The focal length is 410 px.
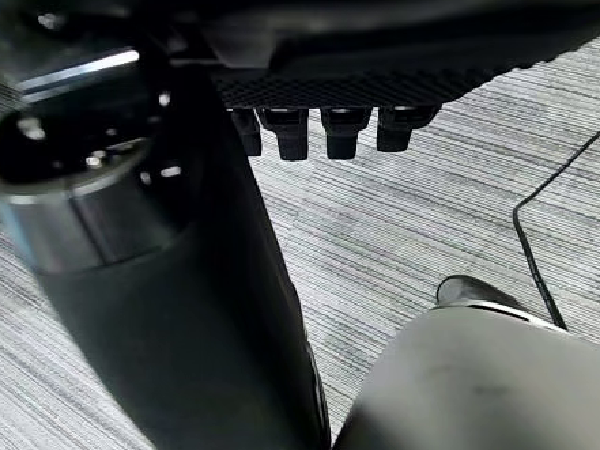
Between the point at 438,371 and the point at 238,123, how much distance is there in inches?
3.60

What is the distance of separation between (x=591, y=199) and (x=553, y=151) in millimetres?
79

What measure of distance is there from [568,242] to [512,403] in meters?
0.537

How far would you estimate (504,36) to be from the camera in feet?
0.198

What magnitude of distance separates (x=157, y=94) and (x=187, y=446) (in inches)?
2.05

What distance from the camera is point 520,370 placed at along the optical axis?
0.336 feet

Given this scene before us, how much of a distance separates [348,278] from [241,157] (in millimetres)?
602

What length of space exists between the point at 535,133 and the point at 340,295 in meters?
0.363

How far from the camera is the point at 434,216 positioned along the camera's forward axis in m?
0.600

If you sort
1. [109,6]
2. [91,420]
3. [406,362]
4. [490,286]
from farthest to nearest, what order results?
[91,420] → [490,286] → [406,362] → [109,6]

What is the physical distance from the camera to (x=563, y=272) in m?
0.534

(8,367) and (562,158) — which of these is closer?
(562,158)

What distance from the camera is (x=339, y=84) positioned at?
0.077 meters

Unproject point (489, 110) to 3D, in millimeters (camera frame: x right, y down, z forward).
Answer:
(267, -162, 574)

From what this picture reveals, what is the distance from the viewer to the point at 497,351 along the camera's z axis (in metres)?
0.108

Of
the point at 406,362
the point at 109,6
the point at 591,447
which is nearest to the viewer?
the point at 109,6

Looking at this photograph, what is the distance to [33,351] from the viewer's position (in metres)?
0.895

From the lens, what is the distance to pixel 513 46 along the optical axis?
0.063 metres

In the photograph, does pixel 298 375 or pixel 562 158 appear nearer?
pixel 298 375

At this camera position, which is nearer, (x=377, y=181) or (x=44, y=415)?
(x=377, y=181)

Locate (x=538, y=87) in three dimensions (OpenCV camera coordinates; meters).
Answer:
(0.324, -0.187, 0.552)

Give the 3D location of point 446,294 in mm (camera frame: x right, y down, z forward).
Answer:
(196, 92, 538)

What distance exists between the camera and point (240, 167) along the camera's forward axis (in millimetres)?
57
